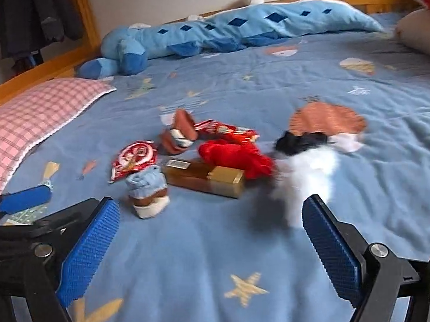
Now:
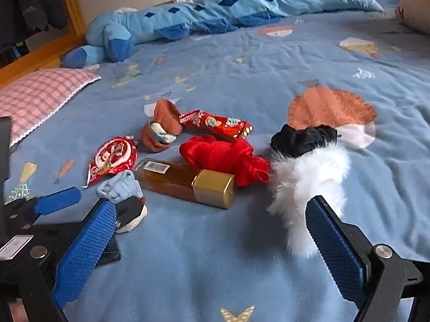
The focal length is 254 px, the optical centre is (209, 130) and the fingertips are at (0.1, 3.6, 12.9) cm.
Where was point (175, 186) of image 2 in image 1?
[194, 179]
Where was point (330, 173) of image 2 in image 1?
[320, 165]
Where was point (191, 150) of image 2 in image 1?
[208, 149]
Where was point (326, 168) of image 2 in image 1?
[317, 162]
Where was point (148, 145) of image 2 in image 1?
[168, 148]
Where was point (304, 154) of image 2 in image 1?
[300, 153]
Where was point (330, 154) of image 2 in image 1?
[322, 153]
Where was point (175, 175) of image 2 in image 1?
[194, 170]
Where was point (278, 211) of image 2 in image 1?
[278, 197]
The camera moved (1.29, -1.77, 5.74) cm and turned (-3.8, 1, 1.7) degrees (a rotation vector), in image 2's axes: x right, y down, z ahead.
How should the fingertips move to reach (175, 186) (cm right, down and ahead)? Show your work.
In image 1: (194, 179)
Lens distortion: small
With the camera's turn undone = (194, 179) rotated by (3.8, -1, -1.7) degrees = (191, 162)
Shift in y = 162 - 186 = -24 px
Pixels from centre = 162 - 130 = 32 px
Depth = (focal length * move down - pixels from centre * move ahead) / shift = (254 * (-1.77) - 32 * 5.74) / (-24) = (-449.58 - 183.68) / (-24) = -633.26 / (-24) = 26.4 cm
Right of the camera: about -3.6 cm
Down from the camera: about 6.0 cm
From the fingertips = (right, down, depth) - fingertips = (-3.6, 6.0, 26.4) - (0.1, 3.6, 12.9) = (-3.7, 2.4, 13.5) cm
Is that point where the fingertips would close? no
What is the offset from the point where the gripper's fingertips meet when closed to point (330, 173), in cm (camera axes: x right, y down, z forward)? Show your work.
In image 1: (320, 165)
Lens distortion: too large to triangulate
Depth by eye: about 18.3 cm
Right of the camera: about 9.5 cm
Down from the camera: about 3.5 cm
From the fingertips = (right, down, depth) - fingertips = (9.5, 3.5, 18.3) - (0.1, 3.6, 12.9) = (9.4, -0.1, 5.4) cm
Is that point where the fingertips would close? no
